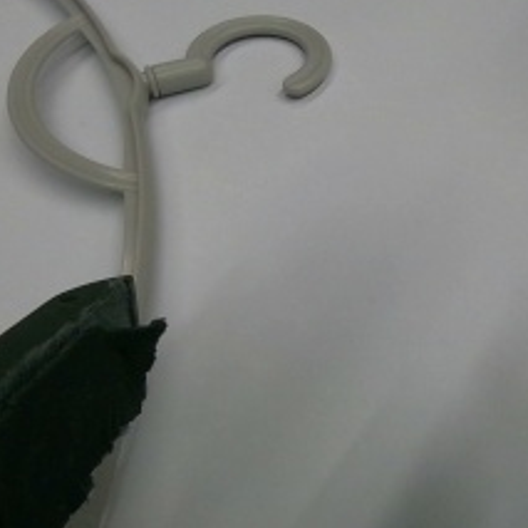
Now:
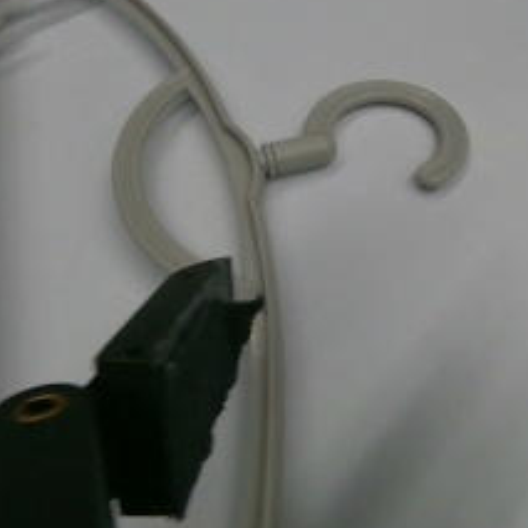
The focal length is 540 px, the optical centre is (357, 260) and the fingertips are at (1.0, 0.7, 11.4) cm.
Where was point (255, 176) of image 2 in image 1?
[136, 91]
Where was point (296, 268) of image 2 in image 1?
[178, 174]
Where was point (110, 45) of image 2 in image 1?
[13, 3]
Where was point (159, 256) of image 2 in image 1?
[56, 161]
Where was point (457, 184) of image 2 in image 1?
[322, 92]
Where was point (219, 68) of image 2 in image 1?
[110, 13]
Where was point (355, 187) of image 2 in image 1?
[232, 101]
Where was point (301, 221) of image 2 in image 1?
[183, 132]
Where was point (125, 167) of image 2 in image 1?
[20, 94]
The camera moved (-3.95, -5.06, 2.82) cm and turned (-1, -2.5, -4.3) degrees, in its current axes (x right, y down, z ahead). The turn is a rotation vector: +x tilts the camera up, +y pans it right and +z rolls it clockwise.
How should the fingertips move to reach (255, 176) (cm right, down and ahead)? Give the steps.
In image 1: (136, 91)
Lens distortion: small
Corrected for the turn = (136, 91) rotated by (1, 2.5, 4.3) degrees = (175, 68)
Disparity in y = 68 - 176 = -108 px
Pixels from centre = 68 - 260 = -192 px
Depth = (focal length · move down - pixels from centre · move ahead) / disparity = (540 · (-5.06) - (-192) · 2.82) / (-108) = (-2732.4 - (-541.44)) / (-108) = -2190.96 / (-108) = 20.3 cm
Right of the camera = (x - centre x) · depth / focal length = (255 - 357) · 20.3 / 540 = -3.8 cm
Down from the camera = (y - centre y) · depth / focal length = (176 - 260) · 20.3 / 540 = -3.2 cm
From the fingertips = (right, down, depth) - fingertips = (-3.8, -3.2, 20.3) - (1.0, 0.7, 11.4) = (-4.8, -3.9, 8.9) cm
Between the fingers? no
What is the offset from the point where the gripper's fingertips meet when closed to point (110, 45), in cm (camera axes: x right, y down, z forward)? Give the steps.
In image 1: (13, 3)
Lens distortion: small
Corrected for the turn = (13, 3) rotated by (1, 2.5, 4.3) degrees = (62, -26)
Disparity in y = -26 - 45 = -71 px
Pixels from centre = -26 - 260 = -286 px
Depth = (focal length · move down - pixels from centre · move ahead) / disparity = (540 · (-5.06) - (-286) · 2.82) / (-71) = (-2732.4 - (-806.52)) / (-71) = -1925.88 / (-71) = 27.1 cm
Right of the camera ≈ -12.5 cm
Down from the camera ≈ -10.9 cm
From the fingertips = (right, down, depth) - fingertips = (-12.5, -10.9, 27.1) - (1.0, 0.7, 11.4) = (-13.5, -11.6, 15.7) cm
Between the fingers? no
